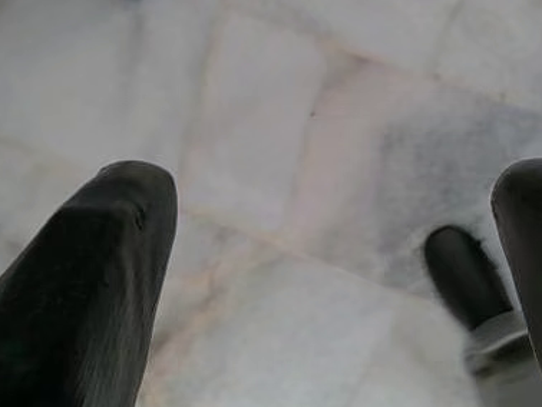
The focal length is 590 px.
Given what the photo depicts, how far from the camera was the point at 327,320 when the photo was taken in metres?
0.680

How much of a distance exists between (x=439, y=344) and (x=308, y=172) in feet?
0.789

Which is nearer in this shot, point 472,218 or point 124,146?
point 472,218

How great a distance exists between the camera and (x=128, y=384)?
80 mm

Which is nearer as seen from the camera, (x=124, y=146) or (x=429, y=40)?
(x=429, y=40)

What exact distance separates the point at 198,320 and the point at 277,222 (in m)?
0.152

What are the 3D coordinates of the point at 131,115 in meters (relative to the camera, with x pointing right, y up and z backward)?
(-0.172, 0.110, -0.727)

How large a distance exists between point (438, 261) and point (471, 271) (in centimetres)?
3.7

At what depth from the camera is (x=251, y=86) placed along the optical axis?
685mm

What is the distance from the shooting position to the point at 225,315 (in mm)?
707

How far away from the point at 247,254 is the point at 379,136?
0.206 metres

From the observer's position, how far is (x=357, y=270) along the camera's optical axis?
668 millimetres

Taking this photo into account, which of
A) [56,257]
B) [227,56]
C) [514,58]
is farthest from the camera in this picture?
[227,56]

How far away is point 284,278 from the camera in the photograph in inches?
27.10

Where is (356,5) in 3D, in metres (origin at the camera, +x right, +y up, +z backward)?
(0.099, 0.228, -0.652)

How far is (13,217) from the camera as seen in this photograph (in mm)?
809

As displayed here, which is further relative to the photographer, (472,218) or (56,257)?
(472,218)

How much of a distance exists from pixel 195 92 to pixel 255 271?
226mm

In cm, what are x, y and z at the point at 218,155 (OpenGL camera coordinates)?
(-6.1, 5.7, -69.8)

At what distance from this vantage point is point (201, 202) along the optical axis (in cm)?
70.6

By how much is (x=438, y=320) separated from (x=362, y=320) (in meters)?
0.084

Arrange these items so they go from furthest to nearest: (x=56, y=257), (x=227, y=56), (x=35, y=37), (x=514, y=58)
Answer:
1. (x=35, y=37)
2. (x=227, y=56)
3. (x=514, y=58)
4. (x=56, y=257)

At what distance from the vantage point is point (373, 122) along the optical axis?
0.654 meters
